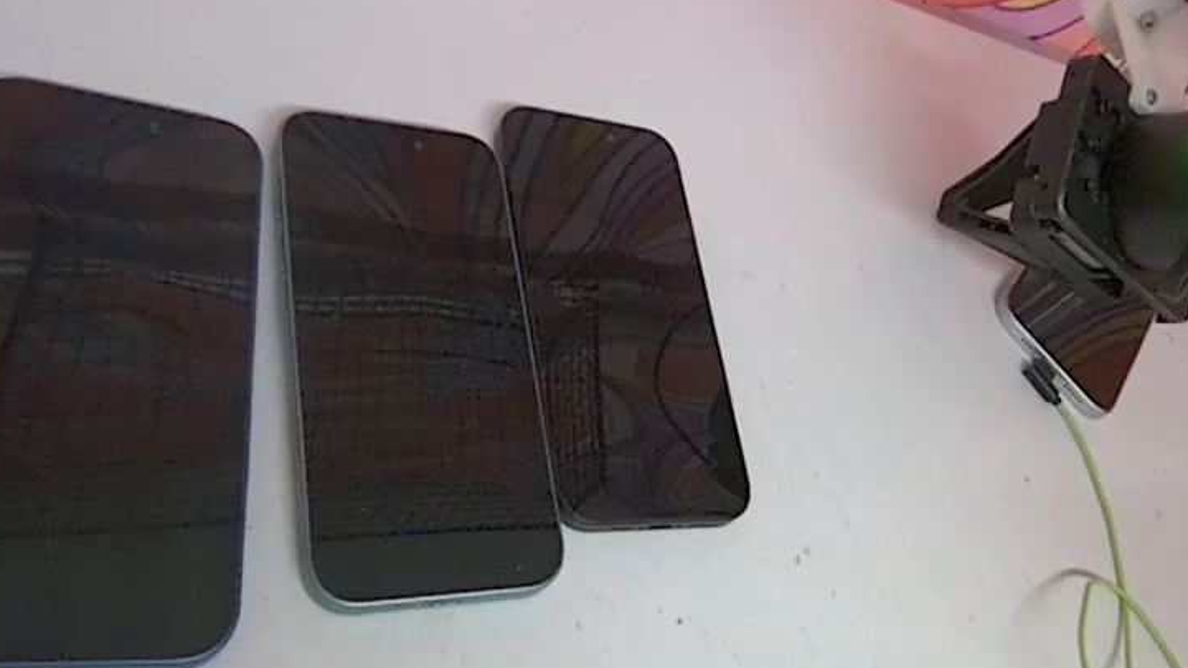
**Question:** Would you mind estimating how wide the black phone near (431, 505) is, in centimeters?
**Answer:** 6.9 cm wide.

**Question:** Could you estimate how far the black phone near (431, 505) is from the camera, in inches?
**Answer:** Roughly 12.0 in from the viewpoint.

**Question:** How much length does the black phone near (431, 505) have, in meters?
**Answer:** 0.146 m end to end.

